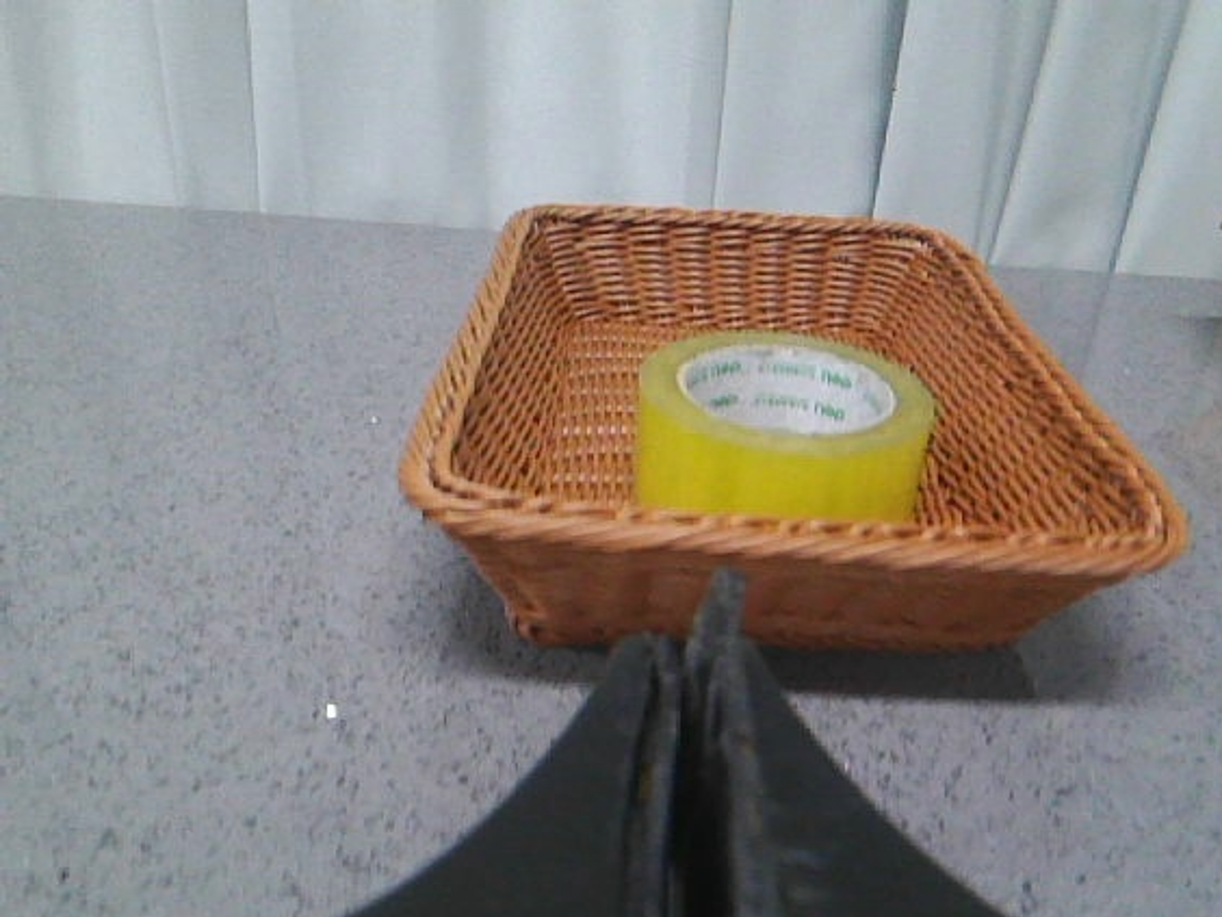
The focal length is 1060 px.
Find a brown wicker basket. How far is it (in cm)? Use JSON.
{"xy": [540, 510], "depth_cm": 29.6}
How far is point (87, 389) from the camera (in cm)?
48.8
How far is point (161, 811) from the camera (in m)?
0.28
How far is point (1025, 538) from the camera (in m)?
0.31
